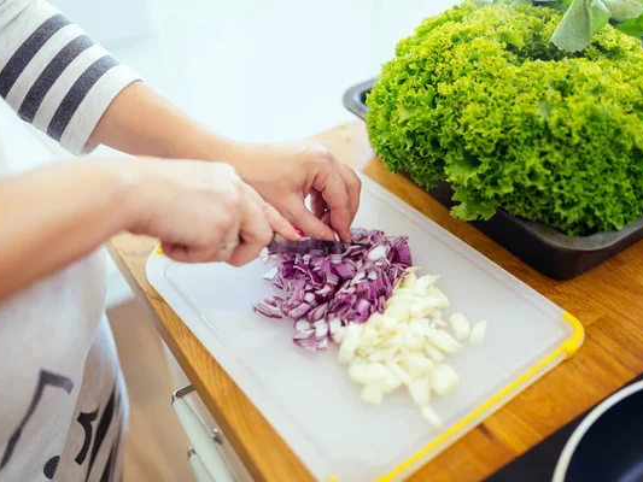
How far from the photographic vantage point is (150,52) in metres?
1.47

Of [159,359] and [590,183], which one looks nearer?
[590,183]

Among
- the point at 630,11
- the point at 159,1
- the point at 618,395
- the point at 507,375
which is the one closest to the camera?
the point at 618,395

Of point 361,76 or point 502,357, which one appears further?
point 361,76

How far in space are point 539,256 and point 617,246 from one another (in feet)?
0.31

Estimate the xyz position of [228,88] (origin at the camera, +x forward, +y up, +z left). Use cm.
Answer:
(166, 45, 27)

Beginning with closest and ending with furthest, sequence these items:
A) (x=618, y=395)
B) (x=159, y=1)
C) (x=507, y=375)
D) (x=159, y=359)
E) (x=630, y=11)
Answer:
(x=618, y=395) → (x=507, y=375) → (x=630, y=11) → (x=159, y=1) → (x=159, y=359)

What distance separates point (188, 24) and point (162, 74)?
147mm

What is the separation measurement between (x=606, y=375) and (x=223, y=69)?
132 cm

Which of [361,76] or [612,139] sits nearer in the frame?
[612,139]

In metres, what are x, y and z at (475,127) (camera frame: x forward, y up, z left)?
(0.67, 0.13, -0.18)

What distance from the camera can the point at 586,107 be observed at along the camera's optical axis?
2.12ft

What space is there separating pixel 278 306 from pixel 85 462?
0.35 m

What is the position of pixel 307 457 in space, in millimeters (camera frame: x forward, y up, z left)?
(583, -222, 15)

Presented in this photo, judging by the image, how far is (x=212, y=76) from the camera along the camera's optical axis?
1.62 meters

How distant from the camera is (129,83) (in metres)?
0.71

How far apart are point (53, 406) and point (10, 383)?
3.3 inches

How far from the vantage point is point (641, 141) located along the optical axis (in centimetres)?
66

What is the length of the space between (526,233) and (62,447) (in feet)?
2.10

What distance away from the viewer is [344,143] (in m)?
1.00

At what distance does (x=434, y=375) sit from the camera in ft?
2.08

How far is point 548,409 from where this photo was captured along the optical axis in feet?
2.02

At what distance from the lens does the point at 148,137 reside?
72 centimetres
